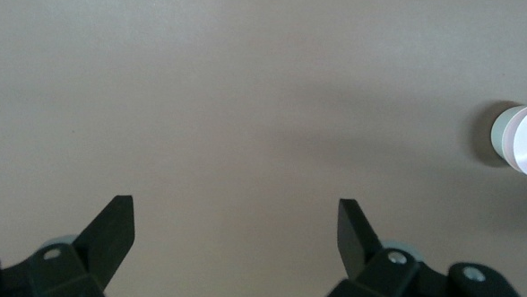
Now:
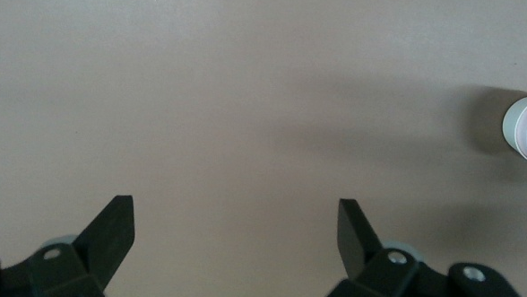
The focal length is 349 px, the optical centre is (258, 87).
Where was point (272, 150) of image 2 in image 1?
[266, 153]
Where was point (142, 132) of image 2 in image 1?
[138, 133]
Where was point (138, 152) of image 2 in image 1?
[134, 153]
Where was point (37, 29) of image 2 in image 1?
[38, 29]
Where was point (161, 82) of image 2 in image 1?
[158, 84]
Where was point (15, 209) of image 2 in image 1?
[10, 207]
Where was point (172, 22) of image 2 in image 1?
[170, 26]
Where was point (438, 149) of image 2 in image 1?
[428, 156]
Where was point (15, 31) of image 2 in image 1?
[17, 32]
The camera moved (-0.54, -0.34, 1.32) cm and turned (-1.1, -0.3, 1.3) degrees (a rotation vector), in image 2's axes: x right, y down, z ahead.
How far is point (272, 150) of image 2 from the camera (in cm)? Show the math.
In image 1: (266, 153)
Lens distortion: small
Corrected for the turn = (266, 153) rotated by (1.1, 0.3, -1.3) degrees = (269, 146)
Disparity in y = 146 - 150 = -4 px, too small to triangulate
Depth by eye ≈ 58.5 cm
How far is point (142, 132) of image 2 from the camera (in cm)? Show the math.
In image 1: (138, 133)
Lens distortion: small
Corrected for the turn = (138, 133) rotated by (1.1, 0.3, -1.3) degrees = (141, 129)
Disparity in y = 129 - 132 = -3 px, too small to triangulate
Depth by eye ≈ 57.6 cm
